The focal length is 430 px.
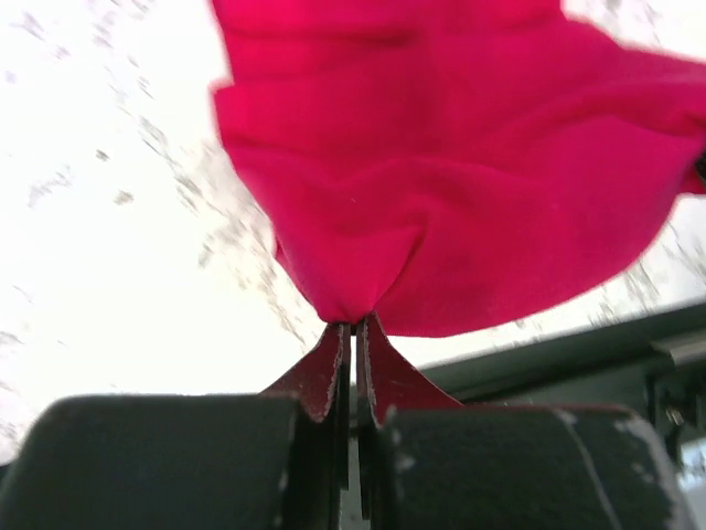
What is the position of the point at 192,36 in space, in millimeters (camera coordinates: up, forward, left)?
(126, 236, 92)

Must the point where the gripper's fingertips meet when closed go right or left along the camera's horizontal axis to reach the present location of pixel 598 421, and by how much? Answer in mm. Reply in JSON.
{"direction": "right", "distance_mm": 20}

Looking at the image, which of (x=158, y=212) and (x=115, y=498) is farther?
(x=158, y=212)

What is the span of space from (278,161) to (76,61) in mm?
115

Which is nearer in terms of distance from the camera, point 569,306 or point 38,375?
point 38,375

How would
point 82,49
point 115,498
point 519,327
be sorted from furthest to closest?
point 519,327 → point 82,49 → point 115,498

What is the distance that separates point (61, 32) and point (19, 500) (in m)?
0.270

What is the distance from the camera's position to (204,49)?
0.238m

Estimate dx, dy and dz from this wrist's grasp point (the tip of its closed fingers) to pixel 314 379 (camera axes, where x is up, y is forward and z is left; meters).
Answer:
(-0.004, -0.061, 0.007)

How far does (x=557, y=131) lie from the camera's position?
0.844ft

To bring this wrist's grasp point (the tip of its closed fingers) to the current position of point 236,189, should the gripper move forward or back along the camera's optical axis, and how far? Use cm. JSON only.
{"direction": "forward", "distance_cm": 10.4}

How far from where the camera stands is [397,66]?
258 mm

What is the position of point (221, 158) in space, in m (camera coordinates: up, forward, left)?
(0.062, 0.249, 0.080)

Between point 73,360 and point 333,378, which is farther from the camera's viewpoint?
point 73,360

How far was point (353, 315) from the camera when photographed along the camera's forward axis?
14.0 centimetres

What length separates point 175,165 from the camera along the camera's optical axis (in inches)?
9.59

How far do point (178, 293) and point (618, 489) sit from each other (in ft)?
0.843

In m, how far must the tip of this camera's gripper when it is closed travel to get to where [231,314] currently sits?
0.138

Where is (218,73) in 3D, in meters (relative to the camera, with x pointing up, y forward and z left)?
(0.109, 0.242, 0.079)

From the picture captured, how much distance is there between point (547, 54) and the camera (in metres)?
0.271

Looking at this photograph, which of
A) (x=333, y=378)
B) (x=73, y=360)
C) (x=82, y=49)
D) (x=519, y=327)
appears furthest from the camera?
(x=519, y=327)

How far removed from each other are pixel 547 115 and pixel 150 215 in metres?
0.242

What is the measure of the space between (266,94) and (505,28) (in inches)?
6.10

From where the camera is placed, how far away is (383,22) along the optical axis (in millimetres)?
247

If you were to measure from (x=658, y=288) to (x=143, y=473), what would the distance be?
396 mm

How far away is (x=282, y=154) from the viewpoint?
0.821 ft

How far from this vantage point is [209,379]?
26.6 centimetres
